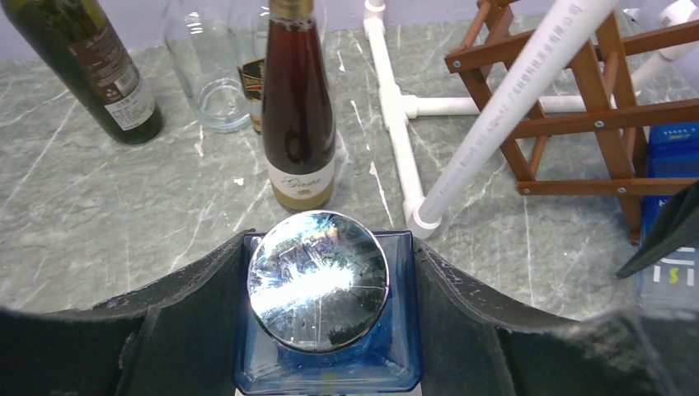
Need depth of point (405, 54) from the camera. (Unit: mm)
598 millimetres.
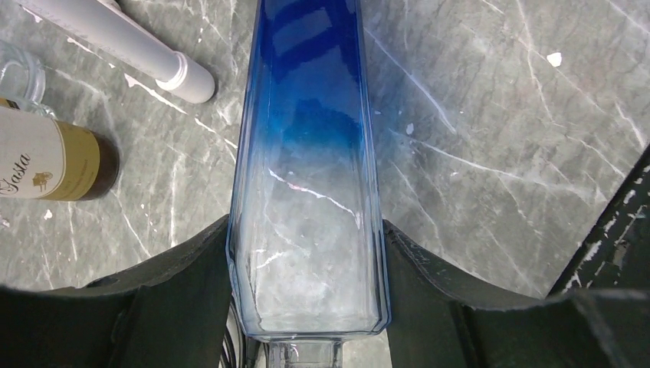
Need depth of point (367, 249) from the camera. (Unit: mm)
122 millimetres.
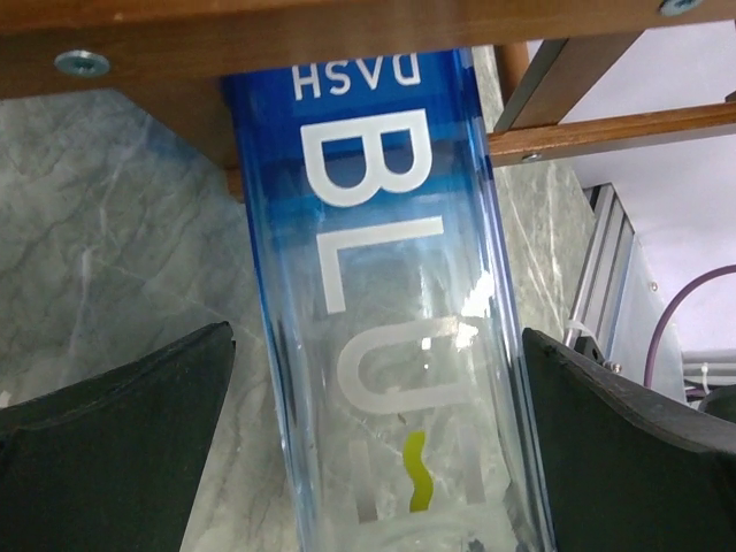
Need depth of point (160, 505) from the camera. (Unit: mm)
108 millimetres.
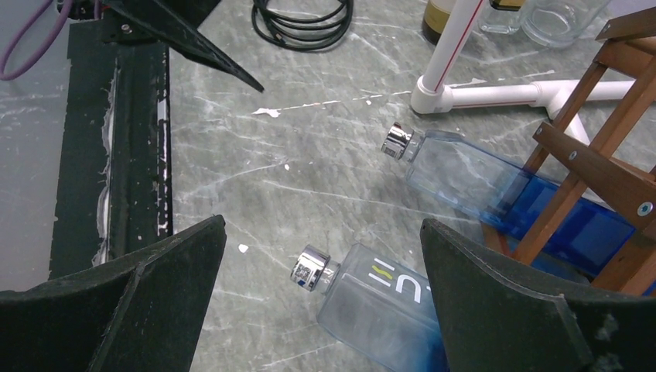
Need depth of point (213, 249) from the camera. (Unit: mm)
136 millimetres.
